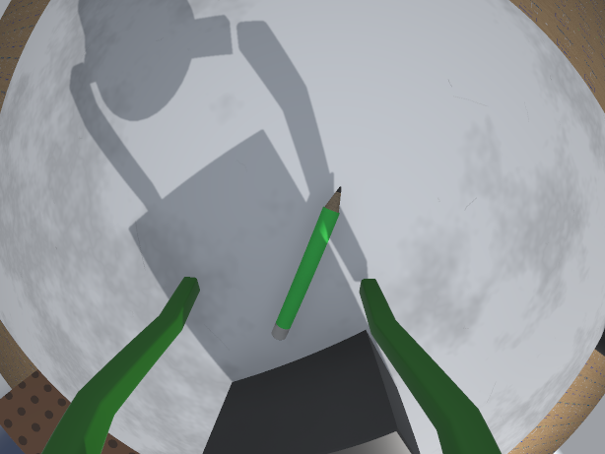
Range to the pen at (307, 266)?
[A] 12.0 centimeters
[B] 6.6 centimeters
A
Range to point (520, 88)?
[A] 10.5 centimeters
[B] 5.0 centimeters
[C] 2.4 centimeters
A
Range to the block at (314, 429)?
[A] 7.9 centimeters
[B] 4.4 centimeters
A
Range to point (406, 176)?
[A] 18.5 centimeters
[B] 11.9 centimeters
B
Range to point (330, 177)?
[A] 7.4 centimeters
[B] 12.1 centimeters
B
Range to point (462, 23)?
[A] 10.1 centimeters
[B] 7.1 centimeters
A
